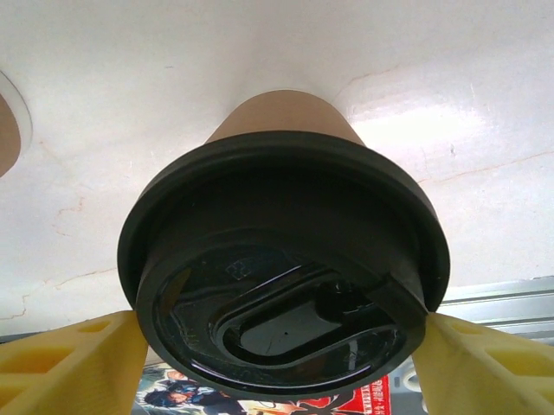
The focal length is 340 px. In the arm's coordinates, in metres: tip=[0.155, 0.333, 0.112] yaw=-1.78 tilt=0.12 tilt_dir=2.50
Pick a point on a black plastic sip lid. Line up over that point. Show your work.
Black plastic sip lid: at (283, 254)
Going straight down, the gripper lands at: (280, 329)
Error right in the picture ≈ 0.001 m
Error up in the picture ≈ 0.031 m
Picture right, in the arm's axes = (cos(yaw), sin(yaw)) = (cos(-1.78), sin(-1.78)) = (-0.208, -0.978)
Picture up, in the arm's axes = (-sin(yaw), cos(yaw)) = (0.978, -0.208)
Move = error right · picture right + error up · picture up = 0.001 · (-0.208, -0.978) + 0.031 · (0.978, -0.208) = (0.030, -0.007) m
Target = tip + move = (0.155, 0.333) + (0.030, -0.007) = (0.185, 0.326) m
Length of the move = √(0.030² + (-0.007)²) = 0.031 m
Lined up already (within 0.02 m)? 0.031 ≥ 0.02, so no
